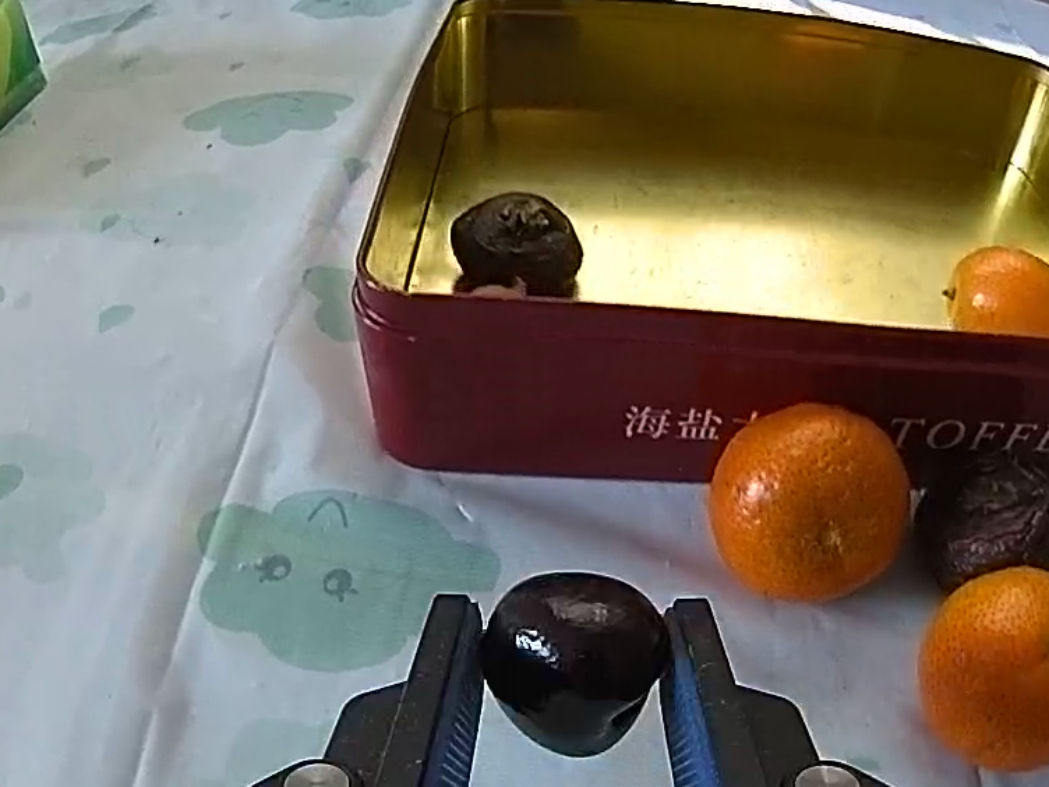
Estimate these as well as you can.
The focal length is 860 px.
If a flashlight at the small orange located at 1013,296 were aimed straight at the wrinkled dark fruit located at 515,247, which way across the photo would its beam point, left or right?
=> left
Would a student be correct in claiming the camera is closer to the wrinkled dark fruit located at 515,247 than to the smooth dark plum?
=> no
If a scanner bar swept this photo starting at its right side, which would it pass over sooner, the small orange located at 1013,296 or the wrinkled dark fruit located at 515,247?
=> the small orange
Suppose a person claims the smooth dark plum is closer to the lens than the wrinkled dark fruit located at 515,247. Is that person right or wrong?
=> right
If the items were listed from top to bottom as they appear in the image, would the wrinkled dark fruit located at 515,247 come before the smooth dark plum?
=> yes
